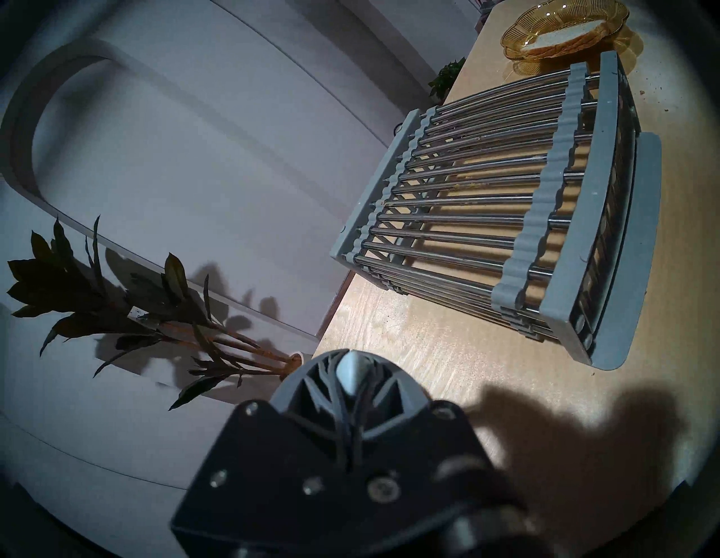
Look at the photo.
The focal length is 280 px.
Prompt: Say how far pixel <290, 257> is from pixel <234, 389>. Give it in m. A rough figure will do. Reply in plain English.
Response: The distance is about 0.8 metres.

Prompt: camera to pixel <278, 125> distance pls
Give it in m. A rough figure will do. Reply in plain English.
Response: 1.4 metres.

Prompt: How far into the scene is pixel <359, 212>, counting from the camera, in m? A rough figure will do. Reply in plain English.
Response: It's about 0.3 metres away.

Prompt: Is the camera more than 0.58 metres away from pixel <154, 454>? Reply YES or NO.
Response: YES

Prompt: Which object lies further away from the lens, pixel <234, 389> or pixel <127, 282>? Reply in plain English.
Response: Pixel <234, 389> is the more distant one.

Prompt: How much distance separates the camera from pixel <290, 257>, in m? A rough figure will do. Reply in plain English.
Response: It's 1.7 metres away.

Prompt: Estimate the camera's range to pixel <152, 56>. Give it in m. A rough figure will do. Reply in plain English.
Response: Roughly 1.0 metres from the viewpoint.

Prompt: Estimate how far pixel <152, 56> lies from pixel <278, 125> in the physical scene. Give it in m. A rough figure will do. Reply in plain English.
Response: Around 0.7 metres.

